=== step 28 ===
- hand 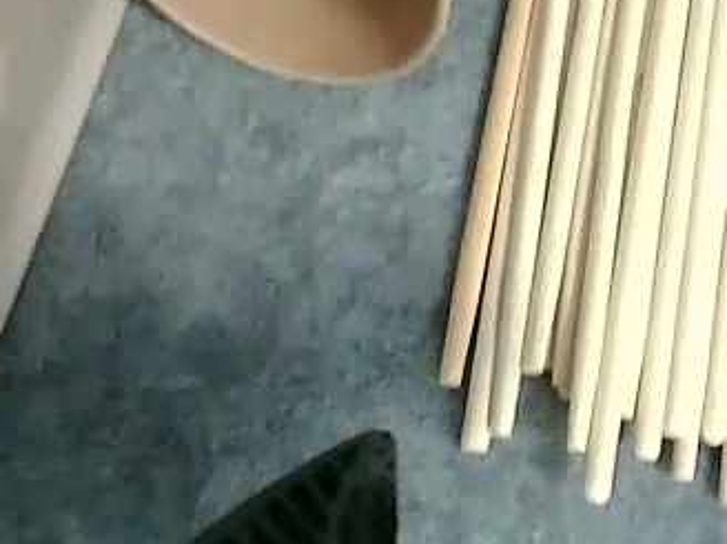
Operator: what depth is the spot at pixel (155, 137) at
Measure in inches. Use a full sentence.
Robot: Seen from the camera, the spot at pixel (155, 137) lies at a depth of 8.5 inches.
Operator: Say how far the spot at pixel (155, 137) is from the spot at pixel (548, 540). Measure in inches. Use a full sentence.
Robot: The 3D distance between the spot at pixel (155, 137) and the spot at pixel (548, 540) comes to 4.5 inches.
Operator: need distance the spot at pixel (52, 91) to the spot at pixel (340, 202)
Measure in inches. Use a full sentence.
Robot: The estimated distance from the spot at pixel (340, 202) to the spot at pixel (52, 91) is 2.4 inches.
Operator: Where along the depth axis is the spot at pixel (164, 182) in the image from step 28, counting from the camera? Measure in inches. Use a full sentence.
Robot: The camera's distance to the spot at pixel (164, 182) in the image from step 28 comes out to 8.4 inches.
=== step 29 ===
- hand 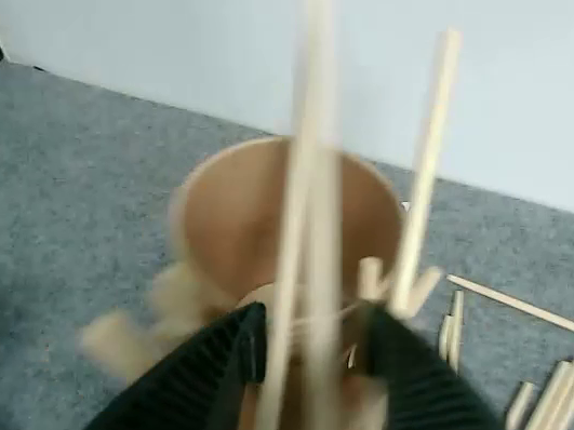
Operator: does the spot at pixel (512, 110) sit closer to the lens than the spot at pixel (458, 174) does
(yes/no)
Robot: yes
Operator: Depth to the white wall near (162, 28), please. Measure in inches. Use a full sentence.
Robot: The camera sees the white wall near (162, 28) at a depth of 18.8 inches.
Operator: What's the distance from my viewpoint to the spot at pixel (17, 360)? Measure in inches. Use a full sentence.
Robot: From the lens, the spot at pixel (17, 360) is about 12.7 inches away.
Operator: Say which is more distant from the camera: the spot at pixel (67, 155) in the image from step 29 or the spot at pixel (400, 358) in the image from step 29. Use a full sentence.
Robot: Given the spot at pixel (67, 155) in the image from step 29 and the spot at pixel (400, 358) in the image from step 29, the farther one from the lens is the spot at pixel (67, 155) in the image from step 29.
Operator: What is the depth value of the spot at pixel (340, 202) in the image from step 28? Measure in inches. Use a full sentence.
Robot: The spot at pixel (340, 202) in the image from step 28 appears at a camera distance of 8.3 inches.
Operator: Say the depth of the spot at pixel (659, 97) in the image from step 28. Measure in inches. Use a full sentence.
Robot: The spot at pixel (659, 97) in the image from step 28 is at a depth of 8.3 inches.
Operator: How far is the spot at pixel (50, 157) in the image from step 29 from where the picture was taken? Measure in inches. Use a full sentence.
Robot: The camera is separated from the spot at pixel (50, 157) in the image from step 29 by 19.0 inches.
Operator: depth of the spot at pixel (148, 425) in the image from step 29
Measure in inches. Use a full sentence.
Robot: The range from the camera to the spot at pixel (148, 425) in the image from step 29 is 3.3 inches.
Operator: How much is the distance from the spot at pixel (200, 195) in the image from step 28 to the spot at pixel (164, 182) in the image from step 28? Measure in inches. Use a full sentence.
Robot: The distance from the spot at pixel (200, 195) in the image from step 28 to the spot at pixel (164, 182) in the image from step 28 is 0.3 inches.
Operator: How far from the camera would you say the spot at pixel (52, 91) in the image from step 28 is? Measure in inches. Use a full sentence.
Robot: The range from the camera to the spot at pixel (52, 91) in the image from step 28 is 8.2 inches.
